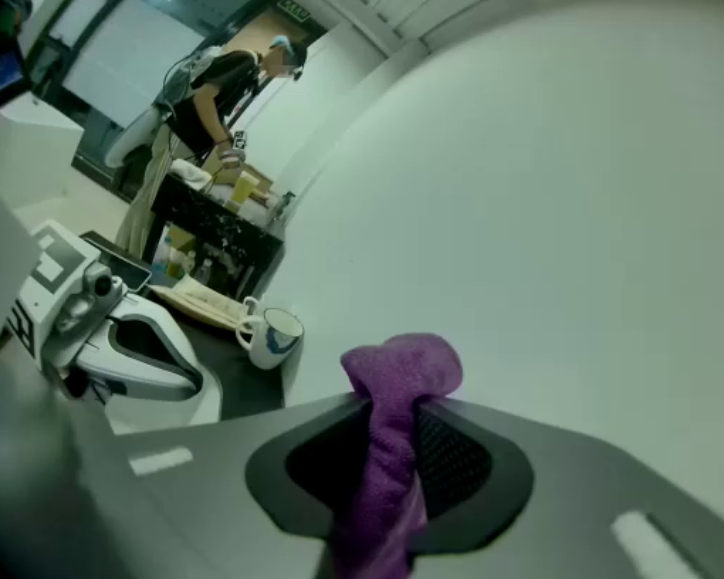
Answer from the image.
Find any cloth. Give the pixel, then the depth in centimeters. Write "none" for anything that's not in the picture.
Answer: [386, 483], 8.4 centimeters
